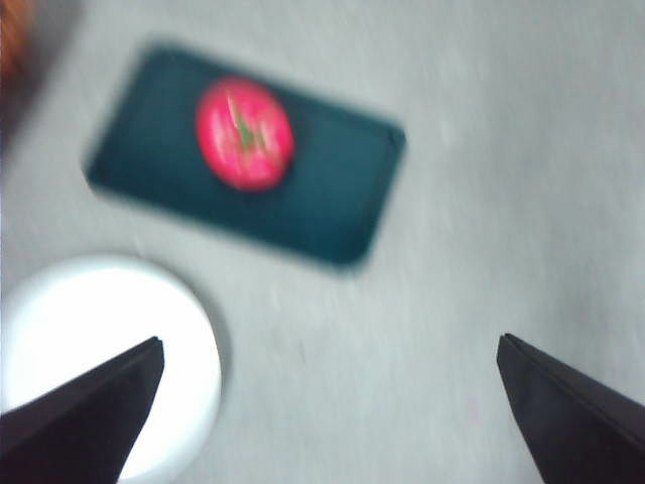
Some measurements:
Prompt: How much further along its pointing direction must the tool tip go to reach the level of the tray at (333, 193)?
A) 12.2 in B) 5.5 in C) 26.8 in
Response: A)

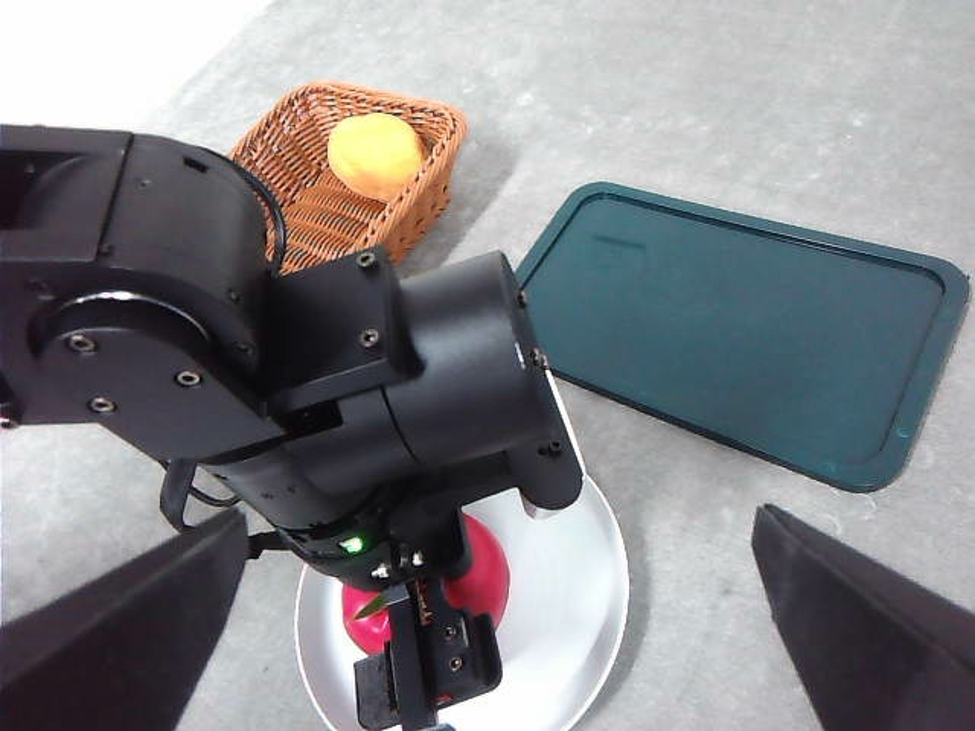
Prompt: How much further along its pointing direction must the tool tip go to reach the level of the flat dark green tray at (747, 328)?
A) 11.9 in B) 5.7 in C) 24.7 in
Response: A)

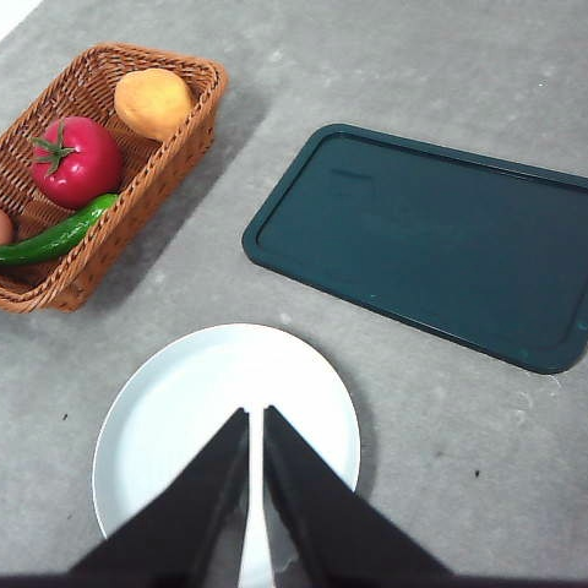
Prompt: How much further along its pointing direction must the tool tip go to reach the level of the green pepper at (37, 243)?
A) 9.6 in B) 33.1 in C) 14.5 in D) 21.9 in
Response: C)

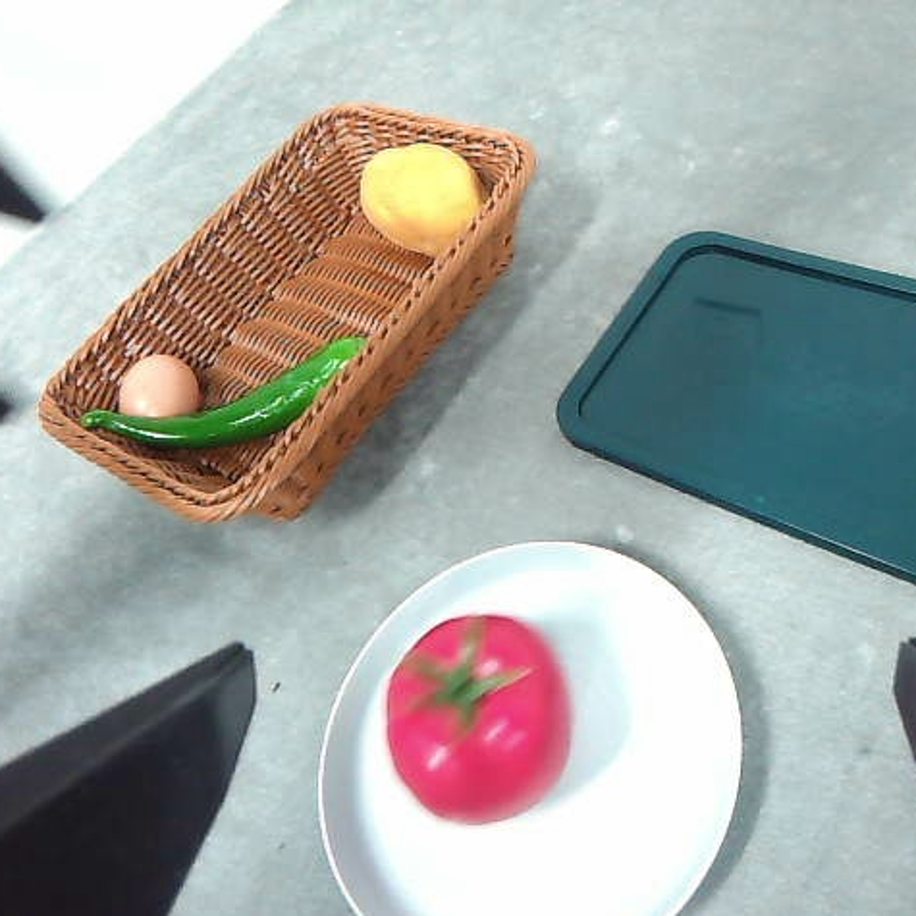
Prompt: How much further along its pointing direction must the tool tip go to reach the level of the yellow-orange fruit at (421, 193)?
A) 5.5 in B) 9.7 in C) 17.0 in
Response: C)

